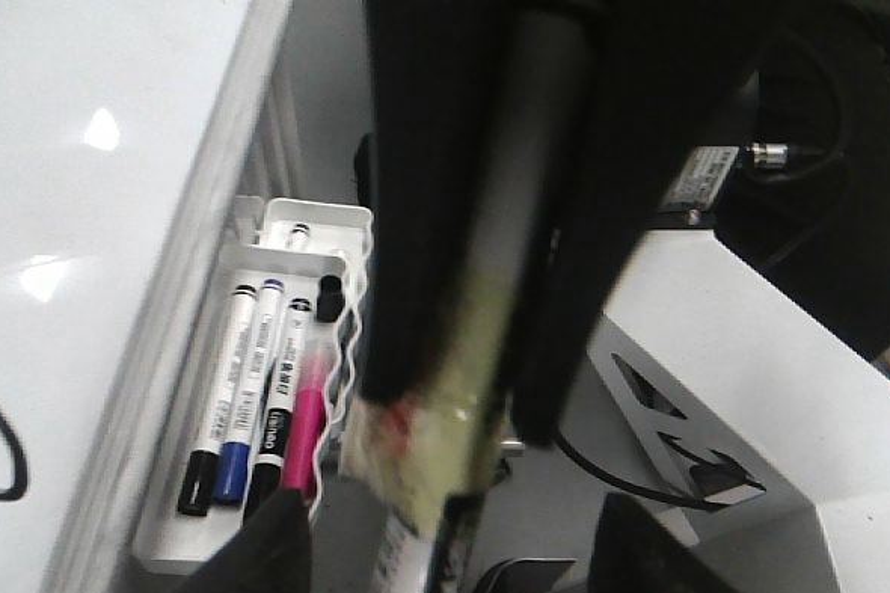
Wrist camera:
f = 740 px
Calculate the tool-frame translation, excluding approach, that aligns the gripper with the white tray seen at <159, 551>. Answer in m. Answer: left by 0.141m; down by 0.157m
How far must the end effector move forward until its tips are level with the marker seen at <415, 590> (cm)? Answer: 0.6cm
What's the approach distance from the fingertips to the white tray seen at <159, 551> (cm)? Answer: 21.1cm
